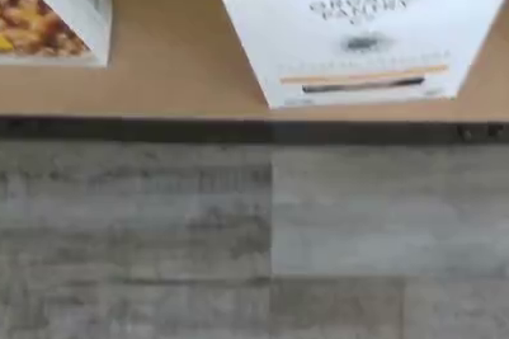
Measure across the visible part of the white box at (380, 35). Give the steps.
Real size ≈ 12.3 cm
Edges: (239, 35), (486, 35)
Size in the image = 486 - 239 = 247 px
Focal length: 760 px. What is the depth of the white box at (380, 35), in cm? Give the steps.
Distance from the camera = focal length * real size / size in the image = 760 * 12.3 / 247 = 37.8 cm
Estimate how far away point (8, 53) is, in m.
0.480
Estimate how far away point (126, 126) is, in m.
0.580
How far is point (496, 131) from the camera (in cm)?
49.8
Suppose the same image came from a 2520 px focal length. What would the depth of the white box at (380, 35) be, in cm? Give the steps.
Distance from the camera = focal length * real size / size in the image = 2520 * 12.3 / 247 = 125.5 cm
